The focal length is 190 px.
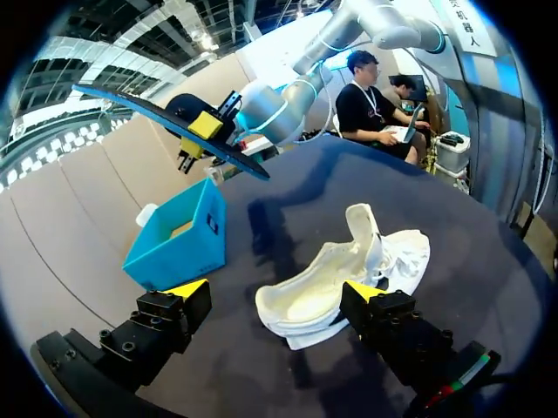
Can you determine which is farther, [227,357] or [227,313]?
[227,313]

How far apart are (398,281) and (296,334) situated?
0.159 meters

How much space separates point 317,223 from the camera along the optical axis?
446 millimetres

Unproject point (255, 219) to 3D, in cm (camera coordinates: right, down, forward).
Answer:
(-6.6, 1.8, 57.2)

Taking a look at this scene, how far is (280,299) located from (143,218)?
1777 millimetres

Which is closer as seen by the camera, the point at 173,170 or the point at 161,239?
the point at 161,239

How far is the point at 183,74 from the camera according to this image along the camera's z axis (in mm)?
4284

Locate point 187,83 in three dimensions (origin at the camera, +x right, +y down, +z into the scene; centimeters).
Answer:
(-116.3, -168.0, 172.6)

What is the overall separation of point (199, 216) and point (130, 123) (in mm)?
2538

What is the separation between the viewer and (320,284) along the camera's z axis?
0.253 meters

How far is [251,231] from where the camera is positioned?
0.527 m

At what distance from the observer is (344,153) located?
0.705 metres

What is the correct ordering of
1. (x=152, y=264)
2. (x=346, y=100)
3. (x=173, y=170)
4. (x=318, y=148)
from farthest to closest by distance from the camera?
(x=173, y=170)
(x=346, y=100)
(x=318, y=148)
(x=152, y=264)

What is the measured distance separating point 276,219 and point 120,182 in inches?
92.42

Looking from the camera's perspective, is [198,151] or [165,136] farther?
[165,136]

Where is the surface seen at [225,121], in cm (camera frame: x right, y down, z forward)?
(-7.2, -12.7, 22.6)

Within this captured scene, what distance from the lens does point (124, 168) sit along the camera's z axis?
1.729 m

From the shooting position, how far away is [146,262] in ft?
1.265

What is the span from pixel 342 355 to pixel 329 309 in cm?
10.0

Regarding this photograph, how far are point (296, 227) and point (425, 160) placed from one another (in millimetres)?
2218

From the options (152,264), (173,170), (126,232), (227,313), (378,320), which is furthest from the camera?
(173,170)

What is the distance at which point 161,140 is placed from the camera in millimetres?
2160

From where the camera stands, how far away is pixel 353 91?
103.2cm
